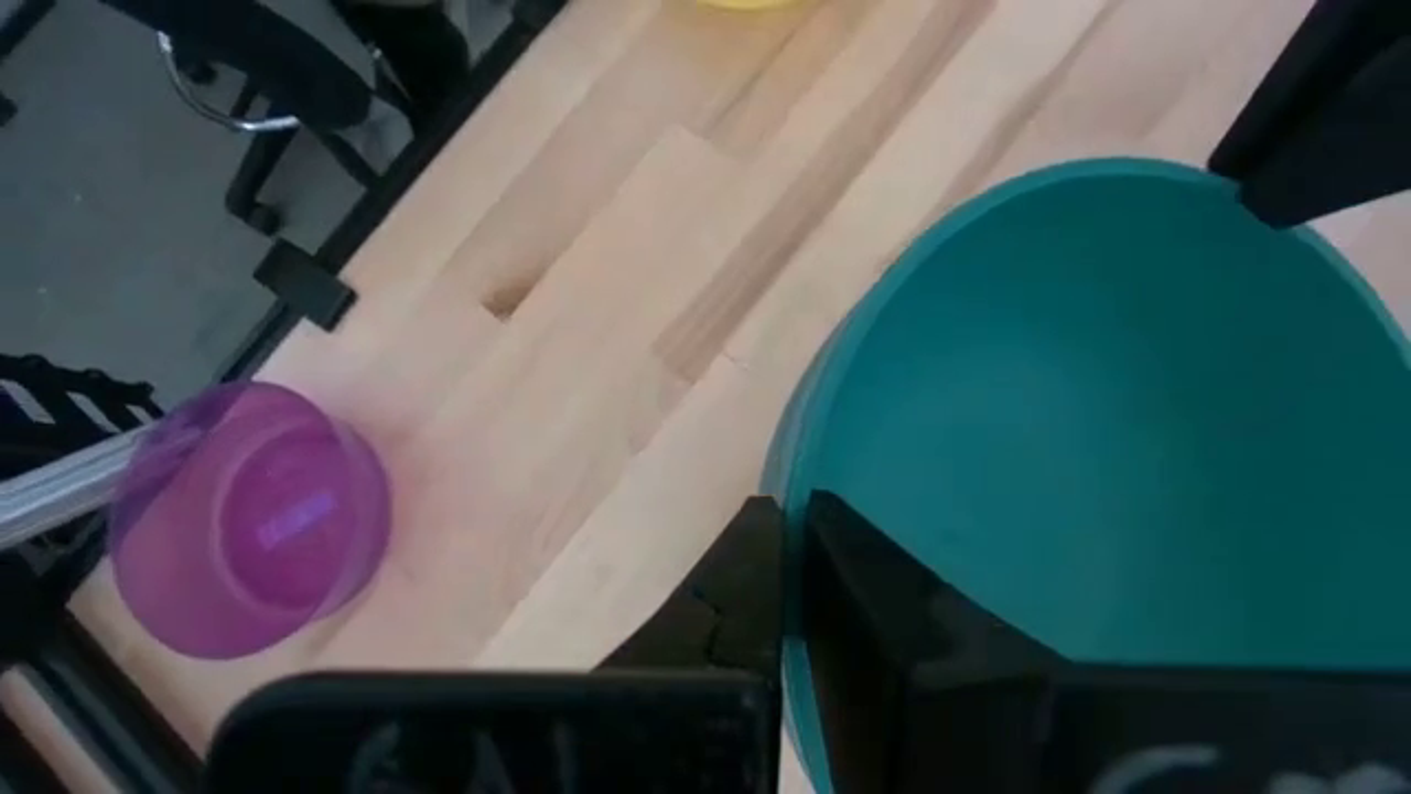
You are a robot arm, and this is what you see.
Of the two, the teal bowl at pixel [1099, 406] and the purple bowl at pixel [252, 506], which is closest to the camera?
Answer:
The teal bowl is the nearer one.
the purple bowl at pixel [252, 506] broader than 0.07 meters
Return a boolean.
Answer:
True
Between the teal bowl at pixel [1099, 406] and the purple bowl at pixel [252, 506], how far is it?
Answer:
approx 14 inches
